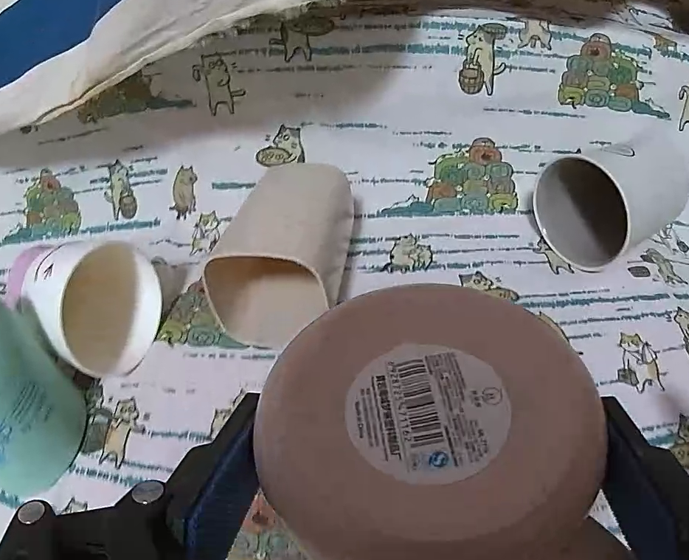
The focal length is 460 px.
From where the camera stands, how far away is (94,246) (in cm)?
22.1

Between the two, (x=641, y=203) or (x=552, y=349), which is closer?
(x=552, y=349)

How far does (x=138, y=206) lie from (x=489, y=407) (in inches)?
14.27

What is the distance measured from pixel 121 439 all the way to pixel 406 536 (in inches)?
8.11

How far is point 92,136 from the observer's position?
1.097ft

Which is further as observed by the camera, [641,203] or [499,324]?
[641,203]

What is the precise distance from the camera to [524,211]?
33.7 cm

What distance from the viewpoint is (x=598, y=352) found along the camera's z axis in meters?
0.230

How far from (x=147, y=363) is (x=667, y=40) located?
445mm

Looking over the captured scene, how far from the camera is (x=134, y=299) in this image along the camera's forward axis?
0.902 ft

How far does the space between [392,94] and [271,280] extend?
0.158 metres

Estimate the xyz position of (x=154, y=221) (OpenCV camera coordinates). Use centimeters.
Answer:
(-16.6, -4.9, 36.6)

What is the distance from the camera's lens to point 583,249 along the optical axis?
0.294 m

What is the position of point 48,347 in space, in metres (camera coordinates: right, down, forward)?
(-0.173, 0.038, 0.219)

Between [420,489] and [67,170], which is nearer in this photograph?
[420,489]

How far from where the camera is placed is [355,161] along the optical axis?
0.345m

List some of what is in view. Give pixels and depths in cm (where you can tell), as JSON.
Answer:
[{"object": "mauve mug", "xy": [429, 435], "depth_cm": 8.2}, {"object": "grey mug", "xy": [610, 210], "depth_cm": 30.9}, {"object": "white paper cup", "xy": [97, 306], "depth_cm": 24.5}, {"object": "beige squared tumbler", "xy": [285, 258]}]

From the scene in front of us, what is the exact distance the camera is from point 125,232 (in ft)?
1.208
